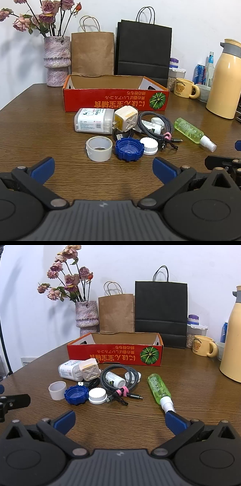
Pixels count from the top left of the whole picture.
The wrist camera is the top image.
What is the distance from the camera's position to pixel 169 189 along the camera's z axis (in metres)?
0.07

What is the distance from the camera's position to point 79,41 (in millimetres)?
649

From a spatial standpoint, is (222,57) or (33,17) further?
(33,17)

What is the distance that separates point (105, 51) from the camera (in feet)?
2.22

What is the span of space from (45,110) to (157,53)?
0.55 meters

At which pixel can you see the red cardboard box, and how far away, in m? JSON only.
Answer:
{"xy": [115, 102], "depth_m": 0.450}

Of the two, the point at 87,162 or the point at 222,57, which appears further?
the point at 222,57

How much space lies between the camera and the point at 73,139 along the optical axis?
1.037 ft

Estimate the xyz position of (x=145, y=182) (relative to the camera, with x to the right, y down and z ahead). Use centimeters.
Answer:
(4.2, 9.8, 23.2)

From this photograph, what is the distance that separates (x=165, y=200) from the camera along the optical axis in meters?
0.06

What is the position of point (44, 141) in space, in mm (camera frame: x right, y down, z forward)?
(-160, 44, 297)

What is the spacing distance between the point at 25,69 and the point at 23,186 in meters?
0.85

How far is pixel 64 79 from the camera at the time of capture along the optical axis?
67.8cm

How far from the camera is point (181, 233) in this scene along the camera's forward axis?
4.0 centimetres

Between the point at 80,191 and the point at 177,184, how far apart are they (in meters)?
0.17

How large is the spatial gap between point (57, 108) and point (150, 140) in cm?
30.1

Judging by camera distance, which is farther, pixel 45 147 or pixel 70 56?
pixel 70 56

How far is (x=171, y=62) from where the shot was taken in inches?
28.03
